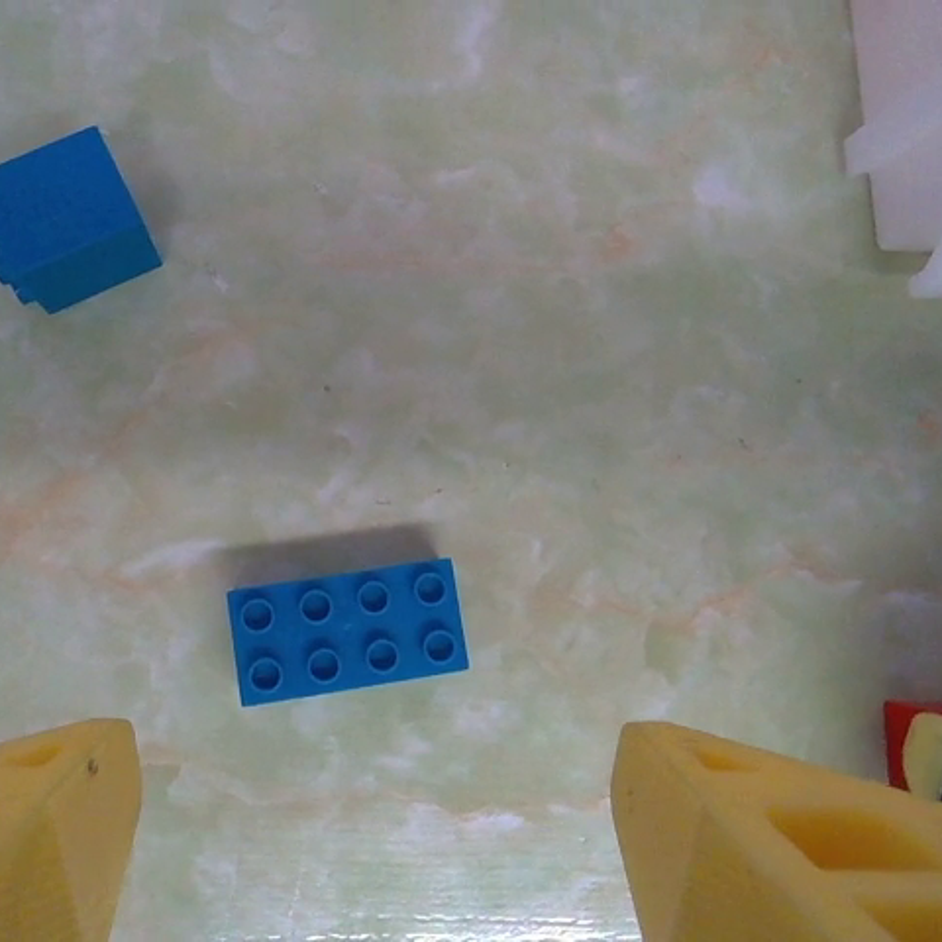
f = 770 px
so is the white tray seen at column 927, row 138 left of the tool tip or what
no

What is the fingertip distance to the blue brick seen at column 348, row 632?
Approximately 0.12 meters.

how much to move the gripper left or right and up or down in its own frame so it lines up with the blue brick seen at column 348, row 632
The gripper should go 0.01 meters to the left and 0.07 meters down.

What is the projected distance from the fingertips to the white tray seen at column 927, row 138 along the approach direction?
0.19 meters or so.

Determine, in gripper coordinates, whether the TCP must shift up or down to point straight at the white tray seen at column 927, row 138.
To aim directly at the white tray seen at column 927, row 138, the end effector must shift, in its own frame, up.

